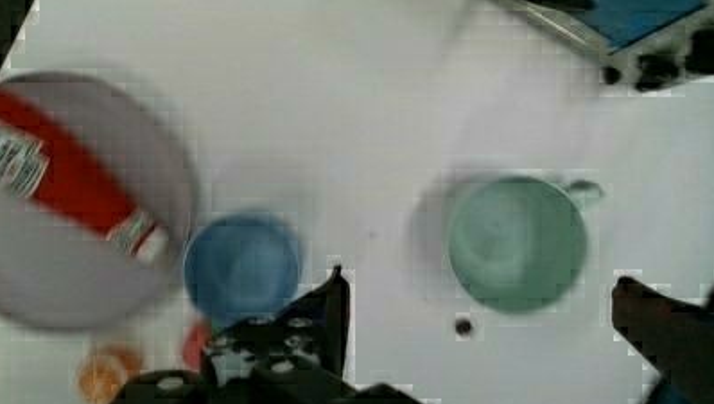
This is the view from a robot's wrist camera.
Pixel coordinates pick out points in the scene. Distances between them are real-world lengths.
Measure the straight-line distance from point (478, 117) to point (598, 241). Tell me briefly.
The distance of point (478, 117) from point (598, 241) is about 15.8 centimeters.
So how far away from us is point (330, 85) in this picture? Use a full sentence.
From where the picture was taken, point (330, 85) is about 50.7 centimeters away.
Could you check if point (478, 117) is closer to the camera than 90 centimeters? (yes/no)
yes
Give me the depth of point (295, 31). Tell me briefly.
Point (295, 31) lies at roughly 50.7 centimeters from the camera.
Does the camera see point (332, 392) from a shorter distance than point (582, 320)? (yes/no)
yes
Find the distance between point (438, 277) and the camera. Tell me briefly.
Measured from the camera, point (438, 277) is 50.3 centimeters away.
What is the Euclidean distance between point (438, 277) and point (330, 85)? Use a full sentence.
Measured point to point, point (438, 277) and point (330, 85) are 20.1 centimeters apart.
